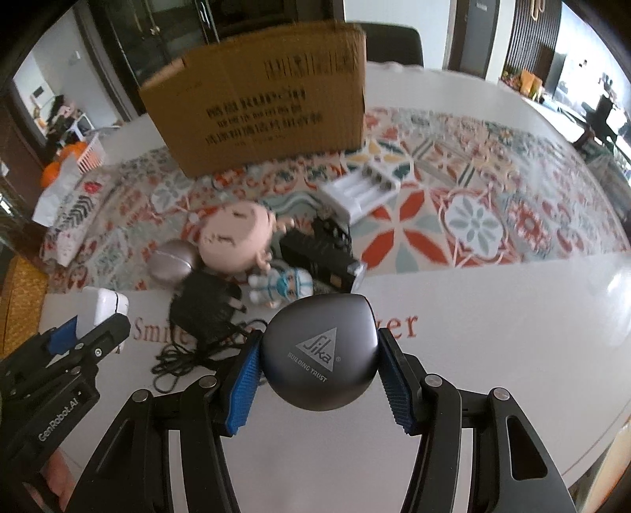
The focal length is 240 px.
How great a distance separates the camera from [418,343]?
0.173 metres

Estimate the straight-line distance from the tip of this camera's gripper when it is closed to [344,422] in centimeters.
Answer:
8.0

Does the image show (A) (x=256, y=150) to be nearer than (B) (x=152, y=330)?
No

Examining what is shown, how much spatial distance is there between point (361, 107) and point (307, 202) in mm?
116

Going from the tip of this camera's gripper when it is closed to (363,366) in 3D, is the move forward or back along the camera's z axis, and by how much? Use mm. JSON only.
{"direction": "back", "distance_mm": 34}

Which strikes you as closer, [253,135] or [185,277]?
[185,277]

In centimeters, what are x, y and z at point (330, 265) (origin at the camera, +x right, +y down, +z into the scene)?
(0.8, -0.5, 17.8)

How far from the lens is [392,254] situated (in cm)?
20.7

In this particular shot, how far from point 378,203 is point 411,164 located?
8.6 centimetres

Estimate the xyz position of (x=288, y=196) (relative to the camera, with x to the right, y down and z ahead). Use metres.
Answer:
(-0.032, -0.079, 0.245)

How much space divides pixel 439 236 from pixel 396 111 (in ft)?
0.802

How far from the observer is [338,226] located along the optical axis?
21.0 cm

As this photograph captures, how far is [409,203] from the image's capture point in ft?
0.751

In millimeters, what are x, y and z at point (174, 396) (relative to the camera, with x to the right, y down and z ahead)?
(-51, 44, 67)

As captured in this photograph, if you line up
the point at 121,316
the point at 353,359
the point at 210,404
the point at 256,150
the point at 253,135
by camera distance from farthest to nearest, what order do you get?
the point at 256,150
the point at 253,135
the point at 121,316
the point at 353,359
the point at 210,404

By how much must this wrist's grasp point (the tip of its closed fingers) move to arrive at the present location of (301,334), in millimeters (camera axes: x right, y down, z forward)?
(-9, -10, -30)

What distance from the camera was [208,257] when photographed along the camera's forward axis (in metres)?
0.187

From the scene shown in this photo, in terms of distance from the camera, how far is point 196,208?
0.833 feet

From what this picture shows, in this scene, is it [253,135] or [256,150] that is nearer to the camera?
[253,135]

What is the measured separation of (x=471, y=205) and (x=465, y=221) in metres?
0.029

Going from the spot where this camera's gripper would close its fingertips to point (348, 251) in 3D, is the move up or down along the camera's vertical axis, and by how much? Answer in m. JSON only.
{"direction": "up", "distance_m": 0.054}

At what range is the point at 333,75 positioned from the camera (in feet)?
0.550

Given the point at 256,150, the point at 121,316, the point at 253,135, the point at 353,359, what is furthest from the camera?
the point at 256,150

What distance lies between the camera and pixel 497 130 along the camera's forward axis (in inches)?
11.52

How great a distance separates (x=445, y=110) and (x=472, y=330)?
376 millimetres

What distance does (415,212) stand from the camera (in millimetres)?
224

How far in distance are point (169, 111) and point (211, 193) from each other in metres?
0.115
